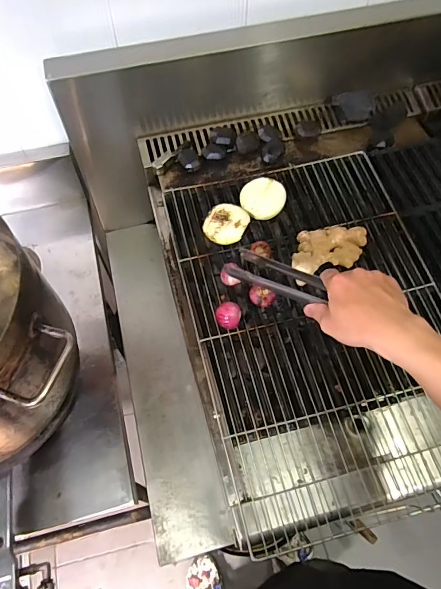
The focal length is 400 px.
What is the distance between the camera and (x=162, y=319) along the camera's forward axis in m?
0.950

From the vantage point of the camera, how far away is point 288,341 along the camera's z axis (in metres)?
0.624

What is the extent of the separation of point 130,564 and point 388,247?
1165 millimetres

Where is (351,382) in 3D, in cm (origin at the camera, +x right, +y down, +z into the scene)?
(19.3, 13.0, 59.5)

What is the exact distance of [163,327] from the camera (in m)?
0.938

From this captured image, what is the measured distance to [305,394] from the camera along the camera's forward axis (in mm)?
589

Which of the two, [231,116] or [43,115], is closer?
[43,115]

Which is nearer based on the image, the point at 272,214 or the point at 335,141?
the point at 272,214

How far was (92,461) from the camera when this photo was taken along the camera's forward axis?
0.698m

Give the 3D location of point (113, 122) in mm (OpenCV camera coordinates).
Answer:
(-259, -416, 985)

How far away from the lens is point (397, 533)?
1193 millimetres

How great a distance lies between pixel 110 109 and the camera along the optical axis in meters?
0.971

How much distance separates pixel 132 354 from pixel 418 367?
0.630 metres

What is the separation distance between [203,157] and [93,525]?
2.559ft

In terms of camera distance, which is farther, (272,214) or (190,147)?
(190,147)

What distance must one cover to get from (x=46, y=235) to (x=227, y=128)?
49.5 centimetres

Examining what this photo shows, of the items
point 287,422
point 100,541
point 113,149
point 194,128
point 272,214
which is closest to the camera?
point 287,422

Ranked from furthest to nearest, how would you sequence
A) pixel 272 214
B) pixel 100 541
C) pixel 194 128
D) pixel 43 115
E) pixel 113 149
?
pixel 100 541, pixel 113 149, pixel 194 128, pixel 43 115, pixel 272 214

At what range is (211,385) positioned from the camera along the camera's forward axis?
609mm

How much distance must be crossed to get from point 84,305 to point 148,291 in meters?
0.180

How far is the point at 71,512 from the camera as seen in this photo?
66.1cm

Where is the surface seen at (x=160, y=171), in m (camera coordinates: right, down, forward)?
(-0.119, -0.242, 0.804)

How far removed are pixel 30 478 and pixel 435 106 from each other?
1.093 meters
